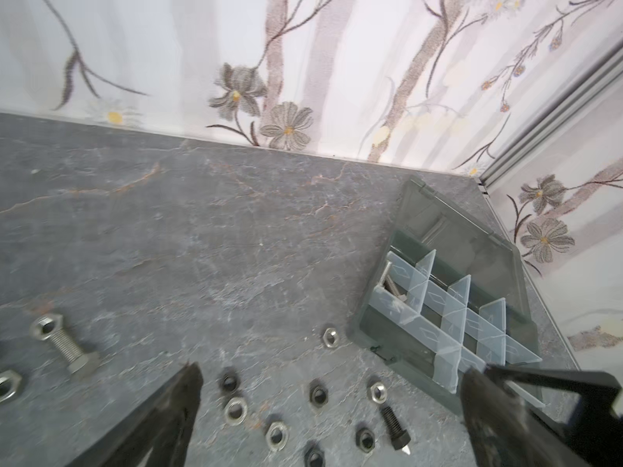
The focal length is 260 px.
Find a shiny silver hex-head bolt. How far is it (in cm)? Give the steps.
Position in the image: (47, 328)
Endpoints: (38, 317), (92, 372)
Apparent span = sqrt((92 - 38)^2 + (372 - 317)^2) = 77 px
True span: about 7.5 cm
Depth = focal length * true span / apparent span = 260 * 7.5 / 77 = 25.3 cm
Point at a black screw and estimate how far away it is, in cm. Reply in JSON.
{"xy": [398, 435], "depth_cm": 32.3}
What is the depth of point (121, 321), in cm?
29.6
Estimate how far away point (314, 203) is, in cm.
48.1
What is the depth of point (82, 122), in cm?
41.8
